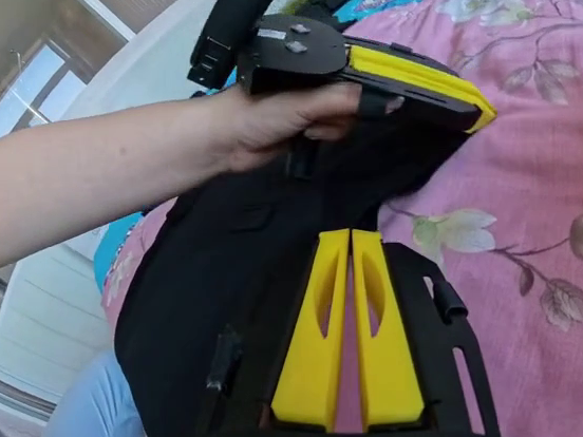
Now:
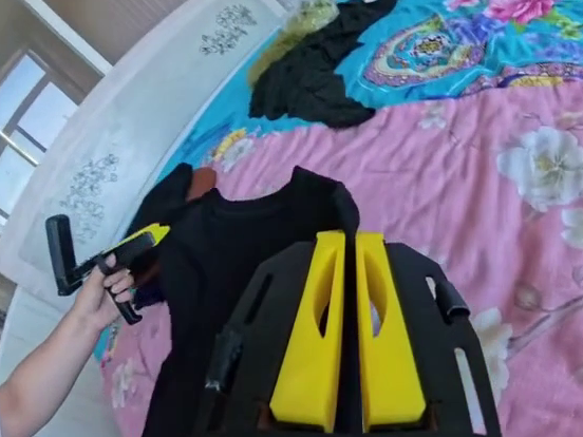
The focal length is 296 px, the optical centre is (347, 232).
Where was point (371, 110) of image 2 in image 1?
[353, 22]
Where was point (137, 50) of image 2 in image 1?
[158, 22]
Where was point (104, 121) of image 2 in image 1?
[126, 78]
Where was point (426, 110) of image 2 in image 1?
[394, 11]
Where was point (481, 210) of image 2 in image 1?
[423, 36]
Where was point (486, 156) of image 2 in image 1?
[432, 14]
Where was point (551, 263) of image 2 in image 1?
[475, 40]
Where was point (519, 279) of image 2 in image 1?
[451, 57]
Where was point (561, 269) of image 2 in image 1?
[483, 41]
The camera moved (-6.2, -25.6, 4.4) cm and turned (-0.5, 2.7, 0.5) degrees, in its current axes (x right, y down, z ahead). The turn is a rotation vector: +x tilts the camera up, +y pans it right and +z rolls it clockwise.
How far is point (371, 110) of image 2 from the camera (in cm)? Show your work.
In image 1: (353, 22)
Lens distortion: too large to triangulate
Depth by eye ≈ 53.7 cm
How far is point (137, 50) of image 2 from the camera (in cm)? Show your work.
In image 1: (158, 22)
Lens distortion: too large to triangulate
Depth by eye ≈ 100.7 cm
